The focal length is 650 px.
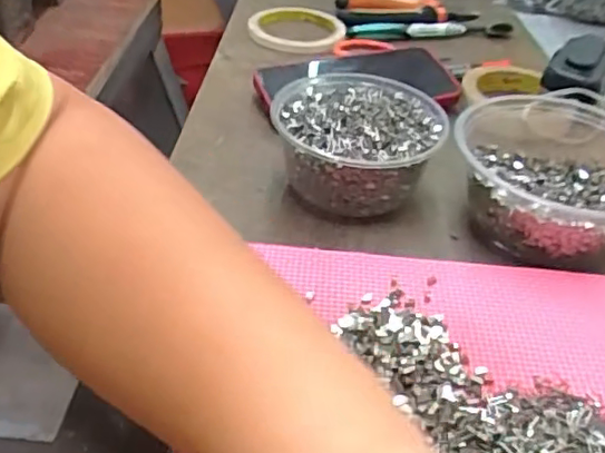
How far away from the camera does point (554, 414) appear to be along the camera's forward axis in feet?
0.933

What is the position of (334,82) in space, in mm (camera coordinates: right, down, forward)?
(23, -101, 453)

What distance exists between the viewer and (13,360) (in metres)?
1.202

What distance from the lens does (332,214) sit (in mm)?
426

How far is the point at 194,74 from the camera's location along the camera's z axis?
1298 mm

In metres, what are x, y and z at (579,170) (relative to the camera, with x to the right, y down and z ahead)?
(0.193, -0.039, 0.444)

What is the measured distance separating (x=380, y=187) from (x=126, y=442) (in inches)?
7.98

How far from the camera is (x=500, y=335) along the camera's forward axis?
0.337m

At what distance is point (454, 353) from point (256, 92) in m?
0.308

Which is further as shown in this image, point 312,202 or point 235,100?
point 235,100

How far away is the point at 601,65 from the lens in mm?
559

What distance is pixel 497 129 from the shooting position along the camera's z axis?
1.676 ft

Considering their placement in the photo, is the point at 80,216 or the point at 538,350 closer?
the point at 80,216

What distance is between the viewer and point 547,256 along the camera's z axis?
1.285ft

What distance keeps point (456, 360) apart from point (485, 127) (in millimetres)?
249

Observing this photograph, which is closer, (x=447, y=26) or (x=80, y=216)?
(x=80, y=216)

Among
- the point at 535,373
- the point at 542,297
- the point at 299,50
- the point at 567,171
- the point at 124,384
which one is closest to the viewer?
the point at 124,384

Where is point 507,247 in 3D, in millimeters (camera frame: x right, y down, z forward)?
(131, 14, 410)

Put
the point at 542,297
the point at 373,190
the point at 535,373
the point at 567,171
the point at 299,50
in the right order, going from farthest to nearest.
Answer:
the point at 299,50 > the point at 567,171 > the point at 373,190 > the point at 542,297 > the point at 535,373

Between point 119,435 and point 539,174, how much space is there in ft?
1.067

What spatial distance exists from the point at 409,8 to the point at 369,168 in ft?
1.183

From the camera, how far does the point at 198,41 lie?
1.254 meters
